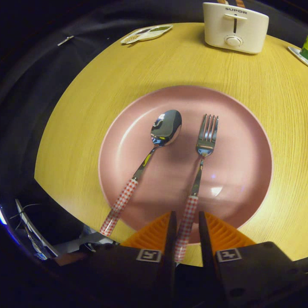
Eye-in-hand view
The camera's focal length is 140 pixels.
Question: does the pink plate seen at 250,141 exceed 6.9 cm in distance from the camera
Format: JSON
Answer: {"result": true}

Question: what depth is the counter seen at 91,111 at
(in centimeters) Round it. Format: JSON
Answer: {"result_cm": 26}

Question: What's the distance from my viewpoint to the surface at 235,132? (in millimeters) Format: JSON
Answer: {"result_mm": 148}

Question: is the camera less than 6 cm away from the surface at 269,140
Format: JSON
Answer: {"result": false}

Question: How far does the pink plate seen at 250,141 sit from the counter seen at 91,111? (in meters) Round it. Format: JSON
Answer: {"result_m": 0.29}

